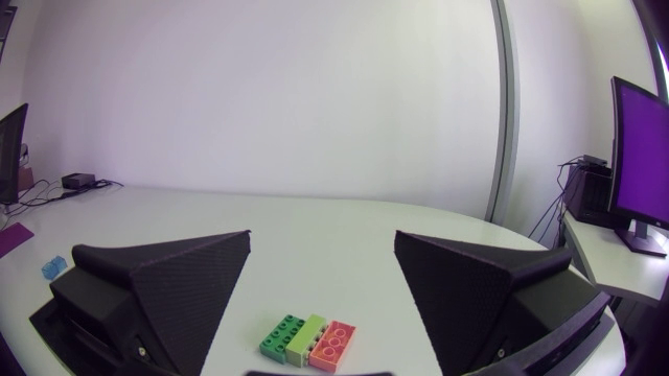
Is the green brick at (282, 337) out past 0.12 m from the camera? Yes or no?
yes
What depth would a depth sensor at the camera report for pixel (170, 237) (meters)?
0.443 m
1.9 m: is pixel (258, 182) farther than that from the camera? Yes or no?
no
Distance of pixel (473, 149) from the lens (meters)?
0.782 m
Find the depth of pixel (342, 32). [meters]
0.691 m
